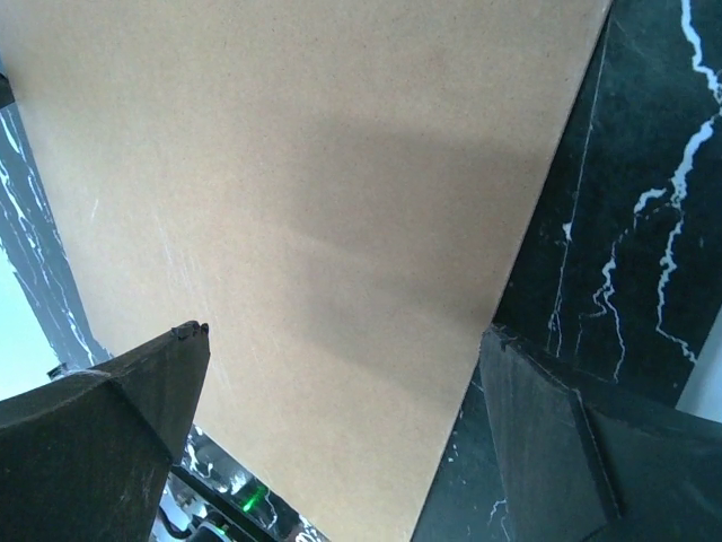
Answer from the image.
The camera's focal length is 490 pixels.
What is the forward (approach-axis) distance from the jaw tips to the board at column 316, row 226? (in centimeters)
around 4.9 centimeters
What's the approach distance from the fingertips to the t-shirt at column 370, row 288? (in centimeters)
can't see any t-shirt
